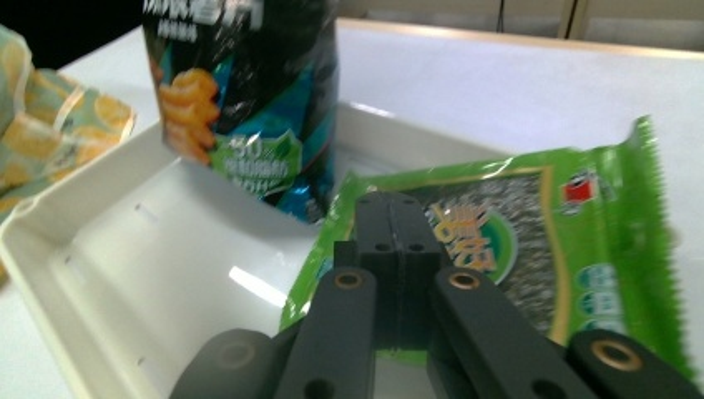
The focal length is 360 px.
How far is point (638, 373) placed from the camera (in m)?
0.050

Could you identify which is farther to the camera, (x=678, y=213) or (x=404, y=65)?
(x=404, y=65)

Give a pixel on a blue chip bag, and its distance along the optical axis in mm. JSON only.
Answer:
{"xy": [249, 92], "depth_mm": 181}

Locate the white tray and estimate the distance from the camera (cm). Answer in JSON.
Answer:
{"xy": [117, 250], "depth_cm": 24.4}

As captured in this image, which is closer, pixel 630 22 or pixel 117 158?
pixel 117 158

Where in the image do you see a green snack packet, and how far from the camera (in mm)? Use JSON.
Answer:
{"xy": [538, 241], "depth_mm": 144}

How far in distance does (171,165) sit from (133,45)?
0.362m

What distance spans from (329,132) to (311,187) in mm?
35

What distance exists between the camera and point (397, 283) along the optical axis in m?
0.078

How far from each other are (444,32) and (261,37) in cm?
28.3

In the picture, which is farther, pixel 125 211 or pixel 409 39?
pixel 409 39

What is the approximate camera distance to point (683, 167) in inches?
8.07

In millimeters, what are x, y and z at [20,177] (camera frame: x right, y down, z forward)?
(-264, -17, 286)

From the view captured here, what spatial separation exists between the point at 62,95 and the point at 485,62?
1.293ft

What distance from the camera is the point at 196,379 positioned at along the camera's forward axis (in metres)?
0.050

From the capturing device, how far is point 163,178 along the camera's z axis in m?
0.287

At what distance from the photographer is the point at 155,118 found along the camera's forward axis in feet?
1.210

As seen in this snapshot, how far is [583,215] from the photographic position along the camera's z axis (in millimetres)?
142

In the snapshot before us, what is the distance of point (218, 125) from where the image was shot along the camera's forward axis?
0.190 metres

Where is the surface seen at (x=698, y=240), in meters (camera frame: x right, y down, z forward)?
(0.169, 0.020, 0.174)
